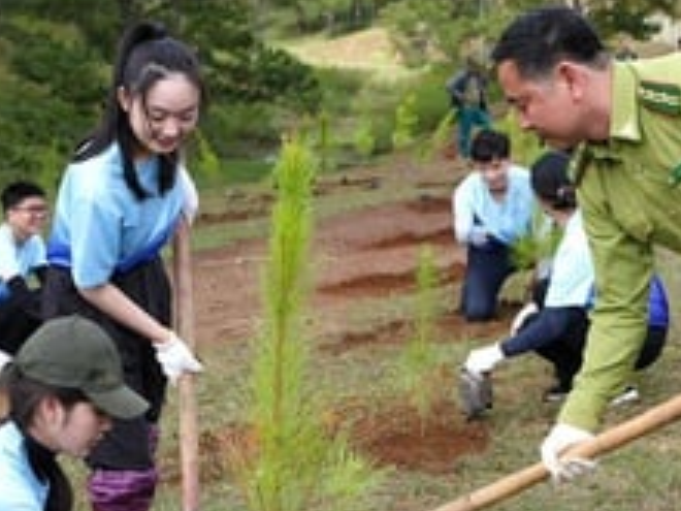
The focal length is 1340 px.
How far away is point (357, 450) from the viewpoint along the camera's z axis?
209 inches

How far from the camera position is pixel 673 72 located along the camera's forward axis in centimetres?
279

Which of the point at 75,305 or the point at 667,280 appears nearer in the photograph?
the point at 75,305

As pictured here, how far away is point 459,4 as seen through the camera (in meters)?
36.1

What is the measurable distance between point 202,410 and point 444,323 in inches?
79.8

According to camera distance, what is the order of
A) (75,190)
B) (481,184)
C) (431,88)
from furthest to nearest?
1. (431,88)
2. (481,184)
3. (75,190)

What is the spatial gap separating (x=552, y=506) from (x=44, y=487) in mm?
2169

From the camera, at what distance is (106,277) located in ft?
11.3

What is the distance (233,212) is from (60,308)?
461 inches

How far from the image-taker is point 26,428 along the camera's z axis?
278 cm

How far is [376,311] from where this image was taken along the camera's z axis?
343 inches

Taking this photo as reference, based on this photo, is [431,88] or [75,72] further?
[431,88]

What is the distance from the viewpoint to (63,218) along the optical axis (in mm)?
3516

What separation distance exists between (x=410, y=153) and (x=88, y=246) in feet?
61.1

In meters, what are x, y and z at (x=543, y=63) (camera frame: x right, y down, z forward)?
(0.41, -0.39, 2.73)

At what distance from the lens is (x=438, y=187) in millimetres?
16347

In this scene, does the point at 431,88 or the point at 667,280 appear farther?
the point at 431,88

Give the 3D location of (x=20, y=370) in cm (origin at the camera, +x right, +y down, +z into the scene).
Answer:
(-65, 23, 276)

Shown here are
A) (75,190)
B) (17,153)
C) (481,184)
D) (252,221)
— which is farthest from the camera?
(17,153)

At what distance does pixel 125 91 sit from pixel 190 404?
31.9 inches

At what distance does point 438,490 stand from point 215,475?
98 centimetres

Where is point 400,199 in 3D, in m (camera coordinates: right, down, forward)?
(0.70, -0.64, 15.45)

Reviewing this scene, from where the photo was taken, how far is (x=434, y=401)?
19.7 feet
